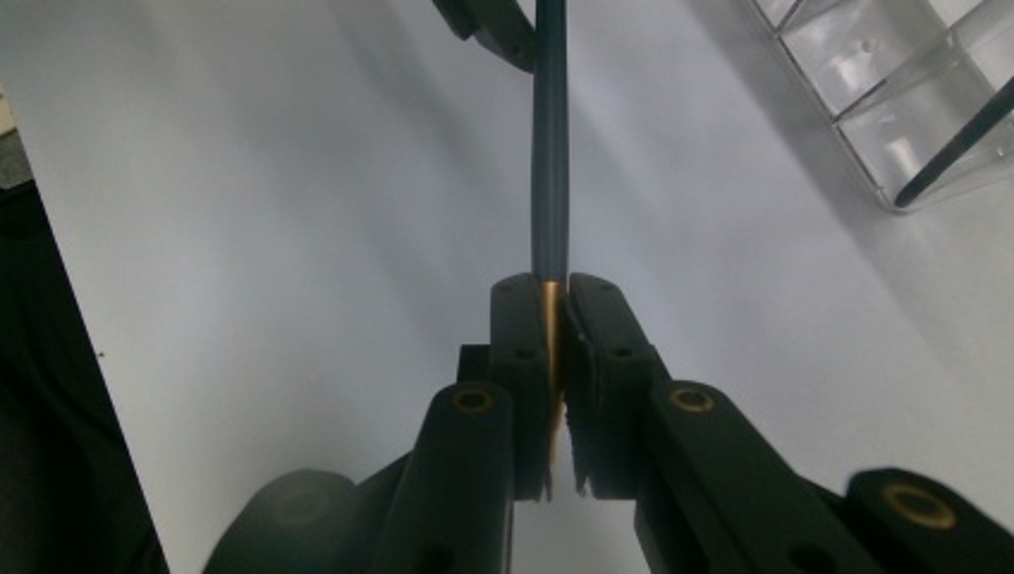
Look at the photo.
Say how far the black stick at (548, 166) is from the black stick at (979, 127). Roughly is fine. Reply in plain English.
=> Straight-line distance, the black stick at (548, 166) to the black stick at (979, 127): 149 mm.
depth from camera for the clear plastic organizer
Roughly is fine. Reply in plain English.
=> From where the picture was taken, the clear plastic organizer is about 190 mm away.
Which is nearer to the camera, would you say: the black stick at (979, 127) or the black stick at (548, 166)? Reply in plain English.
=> When the black stick at (979, 127) and the black stick at (548, 166) are compared by distance to the camera, the closer is the black stick at (548, 166).
